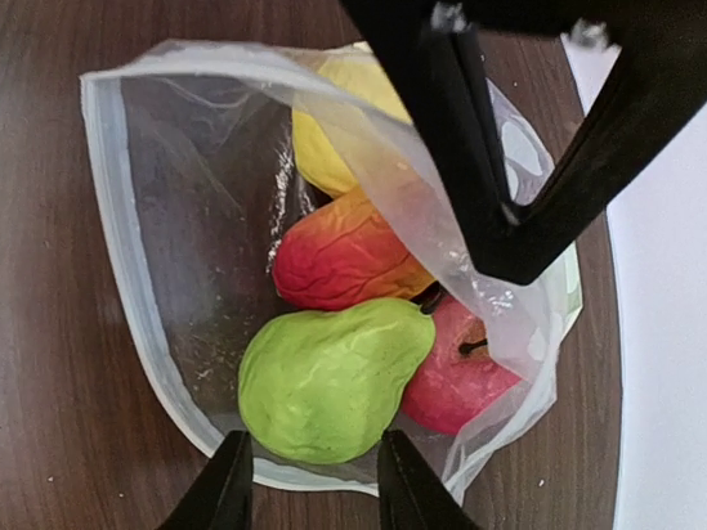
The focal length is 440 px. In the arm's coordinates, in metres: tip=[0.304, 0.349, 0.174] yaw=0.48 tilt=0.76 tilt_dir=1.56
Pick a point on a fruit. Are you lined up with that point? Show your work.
Fruit: at (323, 376)
Spot straight below the gripper: (231, 397)
Error right in the picture ≈ 0.027 m
Error up in the picture ≈ 0.012 m
Picture right, in the arm's axes = (cos(yaw), sin(yaw)) = (cos(0.48), sin(0.48)) = (0.887, 0.462)
Picture up, in the arm's axes = (-sin(yaw), cos(yaw)) = (-0.462, 0.887)
Move = error right · picture right + error up · picture up = 0.027 · (0.887, 0.462) + 0.012 · (-0.462, 0.887) = (0.018, 0.023) m
New position = tip + move = (0.304, 0.349) + (0.018, 0.023) = (0.322, 0.372) m
Length of the move = √(0.018² + 0.023²) = 0.029 m
Lined up (within 0.02 m)? 0.029 ≥ 0.02, so no
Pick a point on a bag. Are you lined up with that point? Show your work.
Bag: at (201, 189)
Spot straight below the gripper: (231, 397)
Error right in the picture ≈ -0.004 m
Error up in the picture ≈ 0.109 m
Picture right, in the arm's axes = (cos(yaw), sin(yaw)) = (cos(0.48), sin(0.48)) = (0.887, 0.462)
Picture up, in the arm's axes = (-sin(yaw), cos(yaw)) = (-0.462, 0.887)
Move = error right · picture right + error up · picture up = -0.004 · (0.887, 0.462) + 0.109 · (-0.462, 0.887) = (-0.054, 0.095) m
New position = tip + move = (0.304, 0.349) + (-0.054, 0.095) = (0.250, 0.444) m
Length of the move = √((-0.054)² + 0.095²) = 0.109 m
Lined up (within 0.02 m)? 0.109 ≥ 0.02, so no
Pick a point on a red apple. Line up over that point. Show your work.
Red apple: at (459, 381)
Spot straight below the gripper: (231, 397)
Error right in the picture ≈ 0.096 m
Error up in the picture ≈ 0.002 m
Picture right, in the arm's axes = (cos(yaw), sin(yaw)) = (cos(0.48), sin(0.48)) = (0.887, 0.462)
Picture up, in the arm's axes = (-sin(yaw), cos(yaw)) = (-0.462, 0.887)
Move = error right · picture right + error up · picture up = 0.096 · (0.887, 0.462) + 0.002 · (-0.462, 0.887) = (0.084, 0.046) m
New position = tip + move = (0.304, 0.349) + (0.084, 0.046) = (0.388, 0.395) m
Length of the move = √(0.084² + 0.046²) = 0.096 m
Lined up already (within 0.02 m)? 0.096 ≥ 0.02, so no
